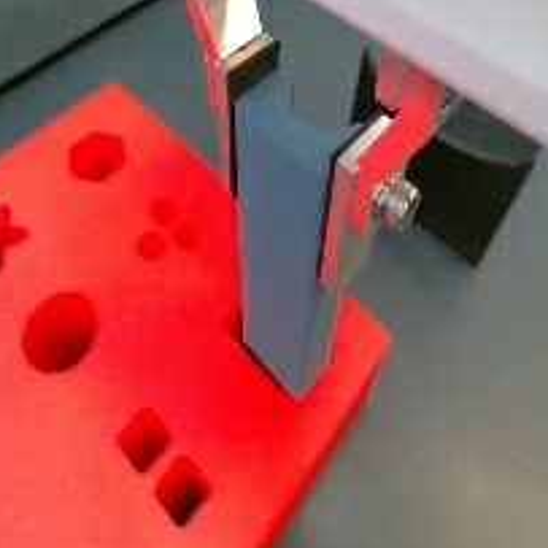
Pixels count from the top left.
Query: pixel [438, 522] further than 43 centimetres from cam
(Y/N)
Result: N
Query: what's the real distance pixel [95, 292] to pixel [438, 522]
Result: 20.0 centimetres
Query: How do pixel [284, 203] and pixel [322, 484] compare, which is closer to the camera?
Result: Closer: pixel [284, 203]
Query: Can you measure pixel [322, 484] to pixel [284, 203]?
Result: I'd say 14.2 centimetres.
